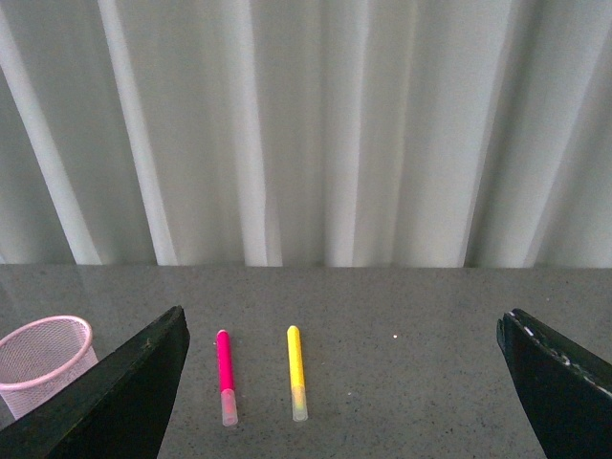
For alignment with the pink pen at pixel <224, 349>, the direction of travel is left.
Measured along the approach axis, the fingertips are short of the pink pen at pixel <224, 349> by 0.258m.
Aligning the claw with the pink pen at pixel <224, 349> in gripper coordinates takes 0.110m to the left and 0.288m down.
